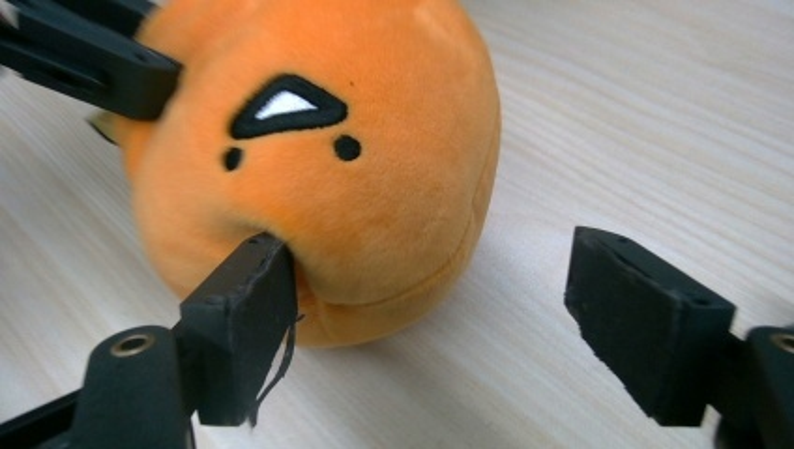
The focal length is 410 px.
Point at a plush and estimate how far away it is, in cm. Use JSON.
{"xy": [321, 143], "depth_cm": 10.4}
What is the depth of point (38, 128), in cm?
22.7
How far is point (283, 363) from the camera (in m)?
0.162
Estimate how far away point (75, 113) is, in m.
0.231
